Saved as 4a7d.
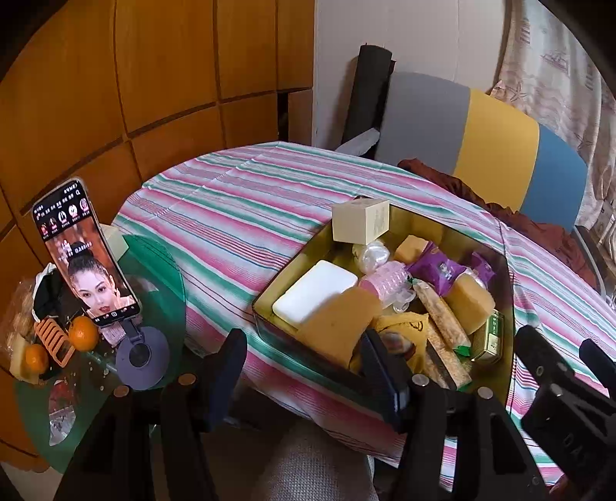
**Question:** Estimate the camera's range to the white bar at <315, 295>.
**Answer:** 10.6 inches

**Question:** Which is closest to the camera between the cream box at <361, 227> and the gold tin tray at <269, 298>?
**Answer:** the gold tin tray

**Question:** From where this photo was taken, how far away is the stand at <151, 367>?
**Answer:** 8.8 inches

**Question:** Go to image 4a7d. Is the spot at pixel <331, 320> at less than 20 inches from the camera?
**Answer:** yes

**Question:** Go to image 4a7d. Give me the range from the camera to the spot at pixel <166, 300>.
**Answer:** 11.6 inches

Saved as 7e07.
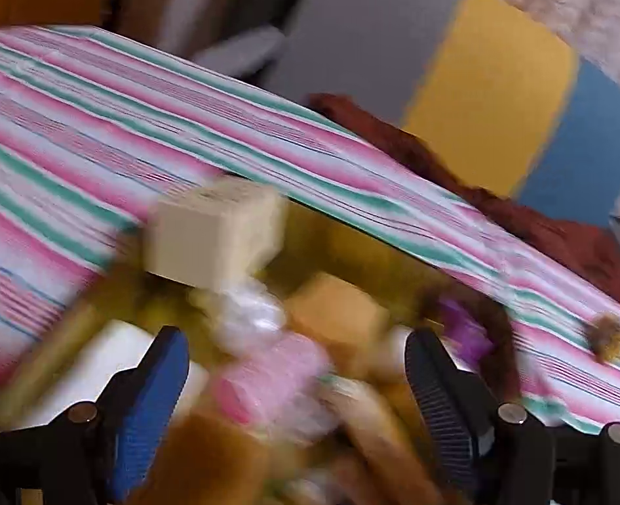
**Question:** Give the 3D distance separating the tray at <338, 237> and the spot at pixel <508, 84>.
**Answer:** 34.6 inches

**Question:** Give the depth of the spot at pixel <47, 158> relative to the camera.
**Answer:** 12.0 inches

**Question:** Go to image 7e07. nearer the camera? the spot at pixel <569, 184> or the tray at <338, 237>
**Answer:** the tray at <338, 237>

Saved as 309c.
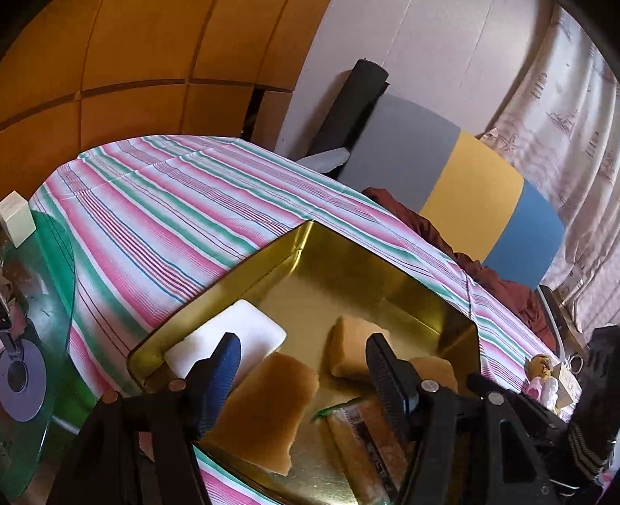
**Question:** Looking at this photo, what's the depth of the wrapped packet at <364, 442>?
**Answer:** 5.5 inches

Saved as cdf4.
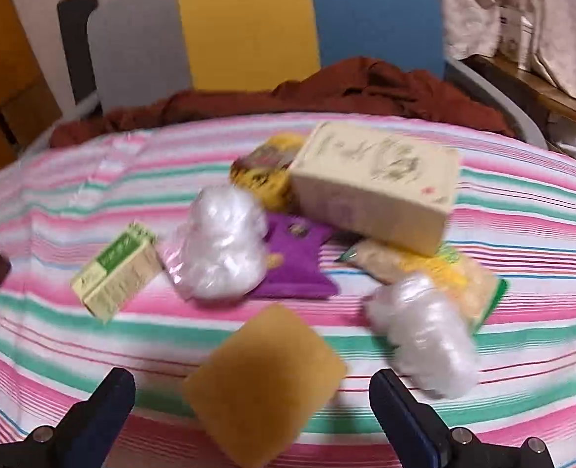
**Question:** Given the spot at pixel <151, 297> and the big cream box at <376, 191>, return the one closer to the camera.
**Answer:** the big cream box at <376, 191>

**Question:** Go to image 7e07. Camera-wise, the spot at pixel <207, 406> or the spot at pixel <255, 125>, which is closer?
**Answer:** the spot at pixel <207, 406>

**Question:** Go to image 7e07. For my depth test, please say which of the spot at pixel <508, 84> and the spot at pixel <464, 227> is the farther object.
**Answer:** the spot at pixel <508, 84>

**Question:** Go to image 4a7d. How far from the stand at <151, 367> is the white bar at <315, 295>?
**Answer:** 8.7 inches

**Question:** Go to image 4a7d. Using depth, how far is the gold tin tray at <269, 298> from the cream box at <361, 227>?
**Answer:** 5.8 inches

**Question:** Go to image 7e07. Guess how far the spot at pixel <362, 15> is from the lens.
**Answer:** 35.1 inches

